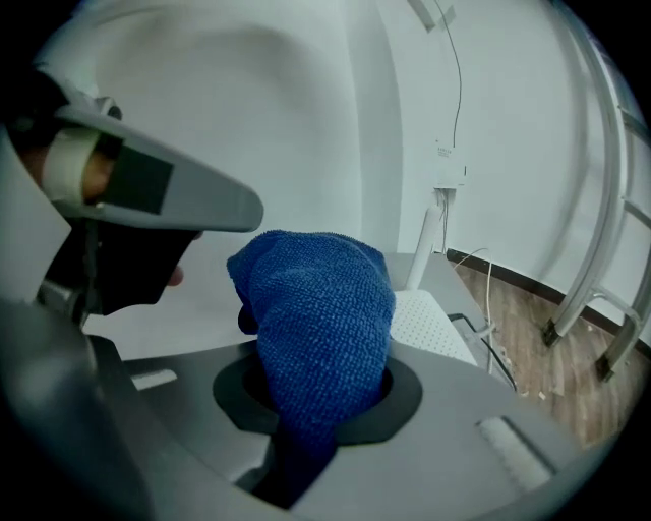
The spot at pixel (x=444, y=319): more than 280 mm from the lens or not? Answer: no
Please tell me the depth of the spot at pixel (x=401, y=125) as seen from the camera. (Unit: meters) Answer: 0.241 m
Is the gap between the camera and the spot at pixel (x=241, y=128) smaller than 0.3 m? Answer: yes
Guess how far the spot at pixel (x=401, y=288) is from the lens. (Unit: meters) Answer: 0.227 m
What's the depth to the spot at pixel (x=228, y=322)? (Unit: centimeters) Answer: 23.0 cm
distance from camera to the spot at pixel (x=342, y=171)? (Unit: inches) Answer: 12.9 in
